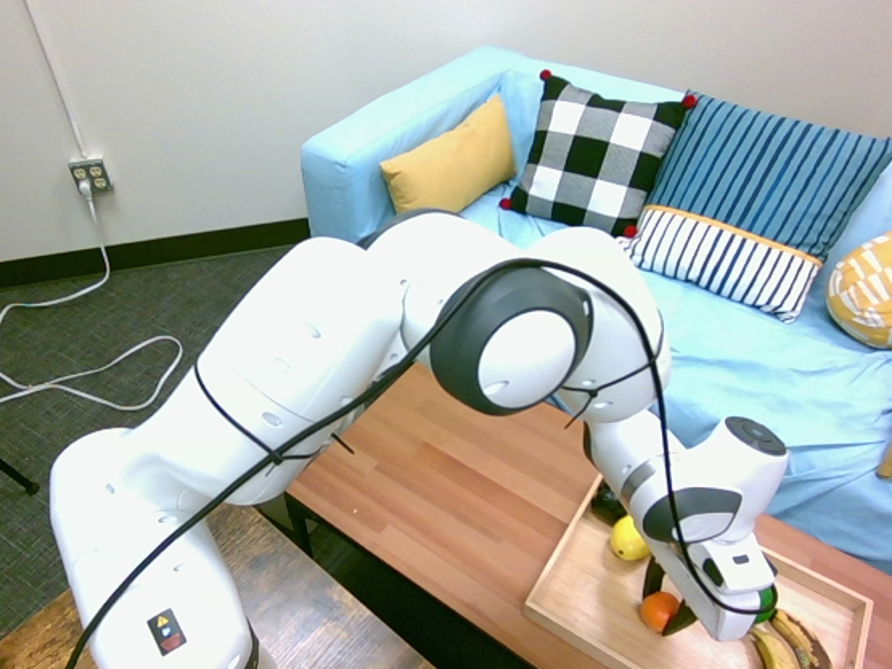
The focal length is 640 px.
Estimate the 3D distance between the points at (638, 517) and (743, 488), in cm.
11.1
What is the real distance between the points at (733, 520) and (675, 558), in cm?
16.4
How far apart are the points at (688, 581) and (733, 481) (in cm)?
19.4
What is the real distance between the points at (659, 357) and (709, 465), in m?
0.22
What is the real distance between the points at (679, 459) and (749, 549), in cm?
16.1
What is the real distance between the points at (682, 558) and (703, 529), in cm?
15.6
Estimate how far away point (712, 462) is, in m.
0.68
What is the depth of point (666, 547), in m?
0.85
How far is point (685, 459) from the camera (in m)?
0.69
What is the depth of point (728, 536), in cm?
73.2
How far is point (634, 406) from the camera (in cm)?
53.8
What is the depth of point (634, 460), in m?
0.71
